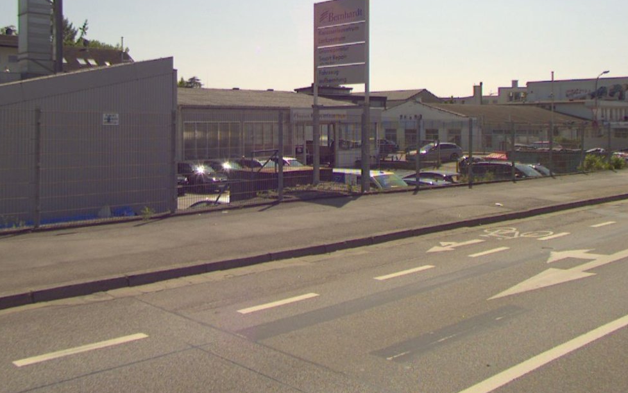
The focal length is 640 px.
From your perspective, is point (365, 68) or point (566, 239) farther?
point (365, 68)

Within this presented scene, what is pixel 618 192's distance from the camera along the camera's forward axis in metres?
17.0

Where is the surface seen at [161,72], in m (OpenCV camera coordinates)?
(-3.89, -3.03, 15.73)

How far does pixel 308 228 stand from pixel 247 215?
139 centimetres

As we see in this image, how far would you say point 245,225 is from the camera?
31.3 ft

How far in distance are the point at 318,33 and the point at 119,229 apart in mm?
8612

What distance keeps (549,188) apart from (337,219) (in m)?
8.48

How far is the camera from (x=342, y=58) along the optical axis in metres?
15.4

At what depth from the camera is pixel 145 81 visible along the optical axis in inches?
607

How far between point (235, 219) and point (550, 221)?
5.76 m

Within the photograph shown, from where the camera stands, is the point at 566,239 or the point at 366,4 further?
the point at 366,4

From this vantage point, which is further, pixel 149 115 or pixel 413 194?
pixel 149 115

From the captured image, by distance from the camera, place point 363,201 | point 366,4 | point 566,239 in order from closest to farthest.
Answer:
point 566,239
point 363,201
point 366,4

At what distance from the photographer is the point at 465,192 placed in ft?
49.7

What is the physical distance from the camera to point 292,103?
1914 inches

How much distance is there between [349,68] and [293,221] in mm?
6017

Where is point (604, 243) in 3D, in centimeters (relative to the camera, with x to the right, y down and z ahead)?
(403, 59, 966)

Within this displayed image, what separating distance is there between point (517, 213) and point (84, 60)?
2782 inches

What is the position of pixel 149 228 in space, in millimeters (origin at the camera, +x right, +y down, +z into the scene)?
(-2366, 454, 9067)

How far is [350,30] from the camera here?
1508cm

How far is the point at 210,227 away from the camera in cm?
931

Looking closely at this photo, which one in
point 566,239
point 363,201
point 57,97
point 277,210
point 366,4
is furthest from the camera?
point 366,4

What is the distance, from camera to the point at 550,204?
549 inches
